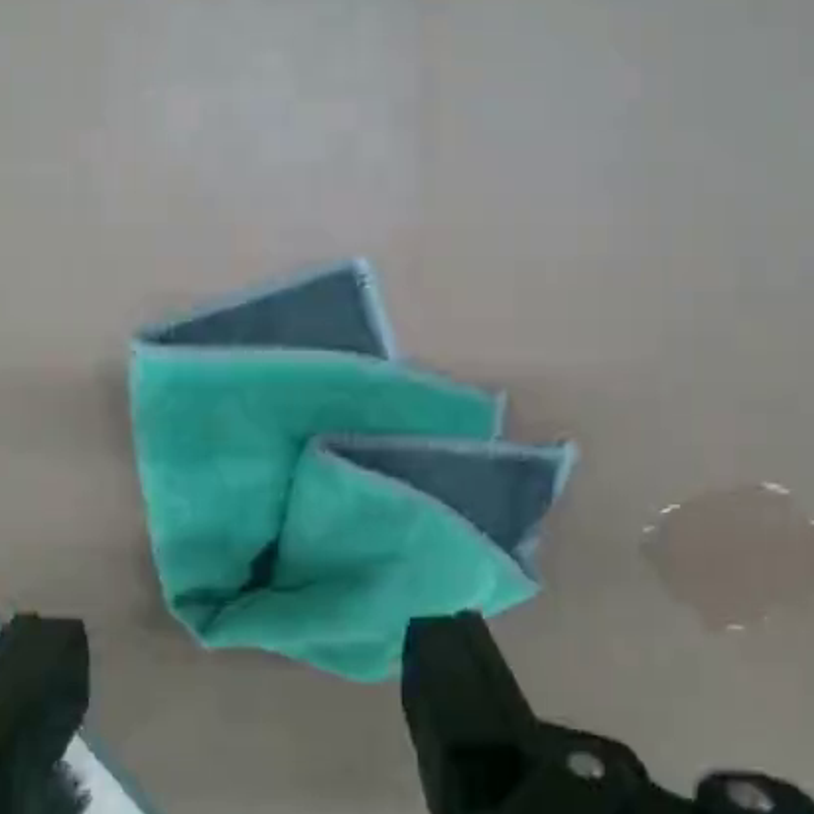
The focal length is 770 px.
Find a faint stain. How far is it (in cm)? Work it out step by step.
Pixel: (740, 550)
Opposite edges: (668, 592), (807, 512)
Size in pixels = sqrt((807 - 668)**2 + (592 - 512)**2) = 160 px
Physical size ~ 6.1 cm
Depth = focal length * physical size / size in pixels = 770 * 6.1 / 160 = 29.4 cm
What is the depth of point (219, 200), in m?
0.271
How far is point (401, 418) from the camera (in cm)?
28.0
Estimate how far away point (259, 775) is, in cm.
31.5
